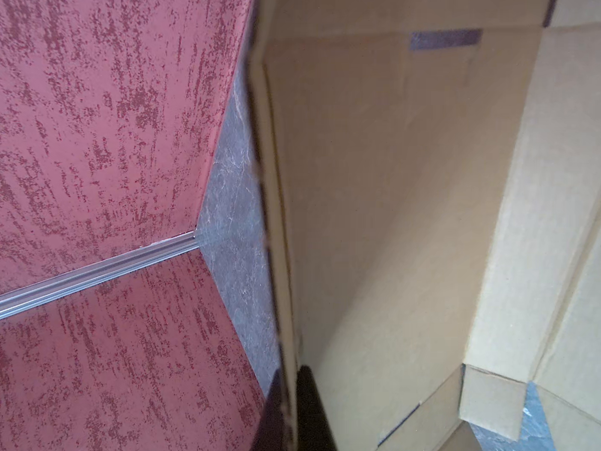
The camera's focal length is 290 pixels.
Compared with pixel [541, 377], is pixel [67, 25] closer to the camera?
no

Say the depth of pixel [163, 388]. (Unit: centimeters)
Depth: 62 centimetres.

Please tell me whether pixel [160, 32] or pixel [190, 364] is farther from the camera.
Pixel [190, 364] is the farther one.

How far is pixel [190, 364] to pixel [160, 32], in centimeters?
It's about 62 centimetres.

How far off is pixel [113, 45] from whoever took this picture, in centimeters?
Approximately 29 centimetres.

What depth does the camera see pixel [94, 20] at, in centimeters?
Roughly 27 centimetres.

